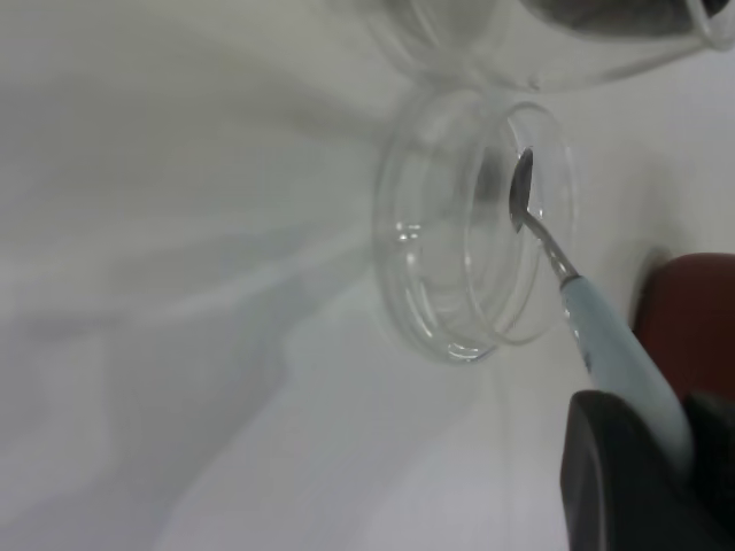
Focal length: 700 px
**Compared with the point at (709, 150), is the point at (201, 171) farther from the camera? Reply YES or NO.**
NO.

**Compared with the point at (62, 361), is the point at (325, 489) farther from the camera? Reply YES or NO.**
YES.

**Compared with the point at (14, 357), is the point at (380, 377) farther from the camera? Reply YES or NO.**
YES.

